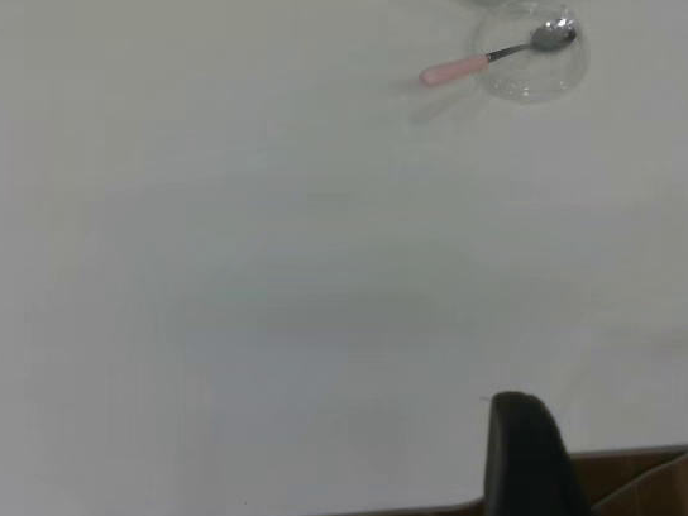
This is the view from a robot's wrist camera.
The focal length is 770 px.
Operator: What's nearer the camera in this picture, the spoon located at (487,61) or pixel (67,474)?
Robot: Pixel (67,474)
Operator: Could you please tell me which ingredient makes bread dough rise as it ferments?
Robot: Yeast.
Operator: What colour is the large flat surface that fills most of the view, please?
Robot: The large flat surface is a whitish grey.
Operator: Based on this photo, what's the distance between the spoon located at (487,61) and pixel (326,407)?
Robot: 28.4 cm
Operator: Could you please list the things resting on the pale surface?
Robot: A spoon and a clear glass dish.
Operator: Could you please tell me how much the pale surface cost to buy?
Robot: I'm sorry, but I can't tell its price from the photo.
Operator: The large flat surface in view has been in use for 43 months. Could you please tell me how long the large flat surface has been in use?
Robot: 43 months.
